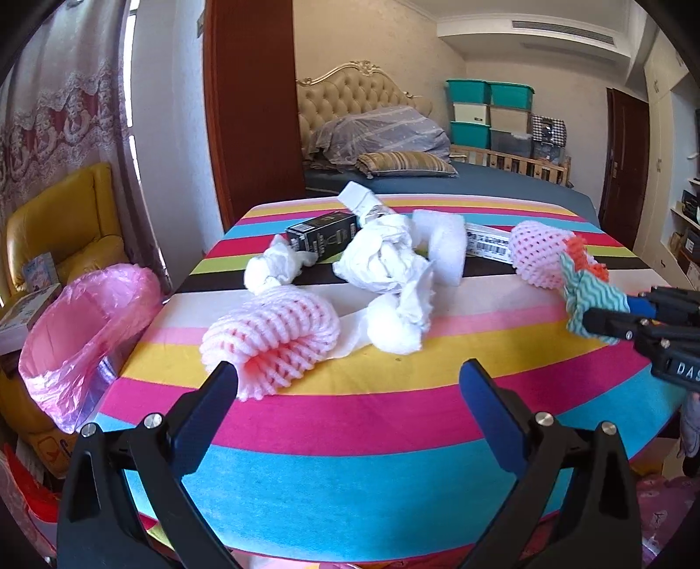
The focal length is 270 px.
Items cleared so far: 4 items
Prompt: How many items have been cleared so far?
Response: So far, 4 items have been cleared.

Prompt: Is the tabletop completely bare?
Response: No, it isn't.

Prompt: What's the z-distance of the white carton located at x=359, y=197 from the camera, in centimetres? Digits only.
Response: 31.9

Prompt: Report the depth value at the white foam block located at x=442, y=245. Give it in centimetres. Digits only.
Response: 23.6

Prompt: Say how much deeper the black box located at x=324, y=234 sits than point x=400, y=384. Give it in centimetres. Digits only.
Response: 13.6

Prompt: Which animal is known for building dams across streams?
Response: Beavers are known for building dams across streams.

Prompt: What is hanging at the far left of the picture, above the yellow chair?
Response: A patterned curtain.

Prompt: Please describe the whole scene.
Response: A table with a brightly striped cover stands in a bedroom, with foam netting, crumpled white material and small boxes scattered on it. Black gripper jaws reach in from the bottom, and another gripper on the right is by a teal ruffled item. Behind the table are a bed with a tufted headboard and stacked storage bins, and a yellow chair and a pink plastic bag are on the left.

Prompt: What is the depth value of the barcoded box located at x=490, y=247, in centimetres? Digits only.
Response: 29.3

